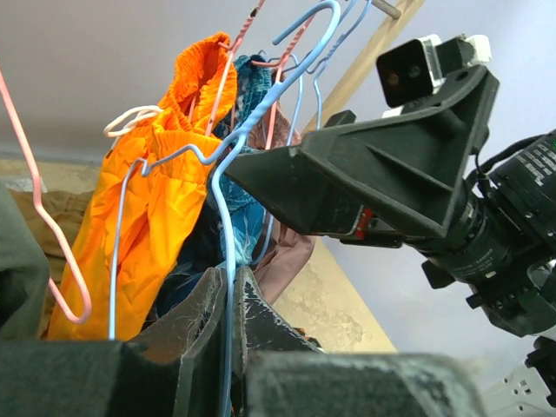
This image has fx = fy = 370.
Input: Is the spot at 201,31 less than 30 centimetres away from where the picture was taken? (yes/no)
Output: no
Input: Say which is nearer to the lens: the spot at 263,273 or the spot at 332,340.
Output: Looks like the spot at 263,273.
Input: Which one's nearer, the spot at 499,335 or the spot at 169,162?
Output: Should be the spot at 169,162.
